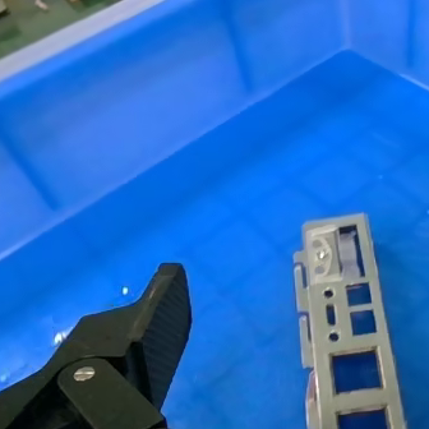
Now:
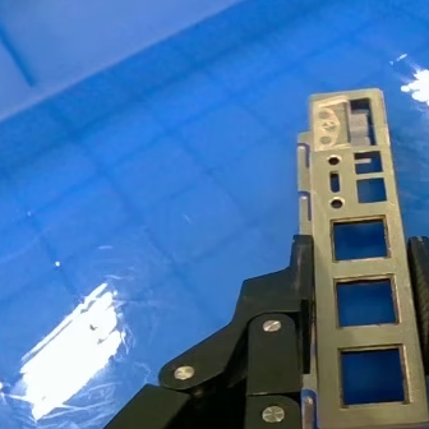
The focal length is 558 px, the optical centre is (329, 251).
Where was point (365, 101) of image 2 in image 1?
[353, 227]
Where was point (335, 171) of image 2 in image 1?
[330, 304]
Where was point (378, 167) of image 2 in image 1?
[368, 299]
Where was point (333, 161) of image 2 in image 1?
[328, 294]
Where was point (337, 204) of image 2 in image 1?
[334, 338]
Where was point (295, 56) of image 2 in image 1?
[291, 169]
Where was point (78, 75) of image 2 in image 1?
[94, 194]
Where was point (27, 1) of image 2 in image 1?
[49, 139]
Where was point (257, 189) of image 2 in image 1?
[263, 306]
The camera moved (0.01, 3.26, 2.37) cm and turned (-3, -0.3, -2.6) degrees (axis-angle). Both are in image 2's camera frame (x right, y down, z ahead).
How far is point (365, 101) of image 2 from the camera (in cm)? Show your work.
Match in image 1: (353, 227)
Lens distortion: small
Corrected for the turn = (353, 227) rotated by (3, 0.3, 2.6) degrees = (358, 199)
Disparity in y = 199 - 101 = 98 px
Pixels from centre = 199 - 251 = -52 px
Depth = (focal length * move down - pixels from centre * move ahead) / disparity = (558 * 3.26 - (-52) * 2.37) / 98 = (1819.08 - (-123.24)) / 98 = 1942.32 / 98 = 19.8 cm
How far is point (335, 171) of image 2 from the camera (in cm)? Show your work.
Match in image 1: (330, 304)
Lens distortion: small
Corrected for the turn = (330, 304) rotated by (3, 0.3, 2.6) degrees = (331, 275)
Disparity in y = 275 - 171 = 104 px
Pixels from centre = 275 - 251 = 24 px
Depth = (focal length * move down - pixels from centre * move ahead) / disparity = (558 * 3.26 - 24 * 2.37) / 104 = (1819.08 - 56.88) / 104 = 1762.2 / 104 = 16.9 cm
